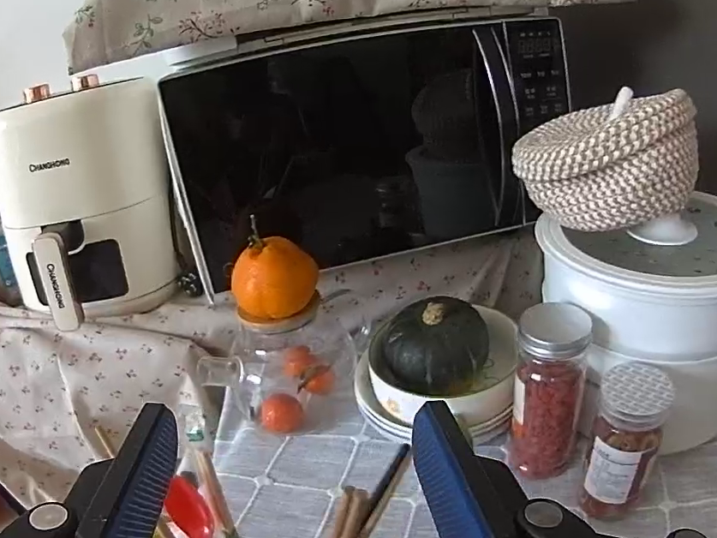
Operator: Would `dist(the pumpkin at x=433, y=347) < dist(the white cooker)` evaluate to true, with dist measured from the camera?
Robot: no
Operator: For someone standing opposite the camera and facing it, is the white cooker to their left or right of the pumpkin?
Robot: left
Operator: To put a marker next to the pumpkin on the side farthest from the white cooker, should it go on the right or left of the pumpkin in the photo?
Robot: left
